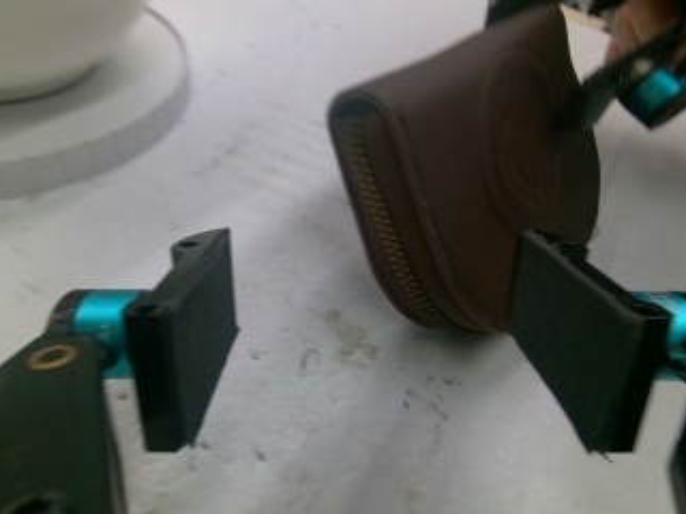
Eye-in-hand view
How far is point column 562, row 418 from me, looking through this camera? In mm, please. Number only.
142
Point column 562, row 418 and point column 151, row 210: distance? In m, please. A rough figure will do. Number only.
0.15
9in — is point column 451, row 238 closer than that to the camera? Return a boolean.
true
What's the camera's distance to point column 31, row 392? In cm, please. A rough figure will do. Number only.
6
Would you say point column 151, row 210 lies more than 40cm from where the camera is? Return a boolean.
false
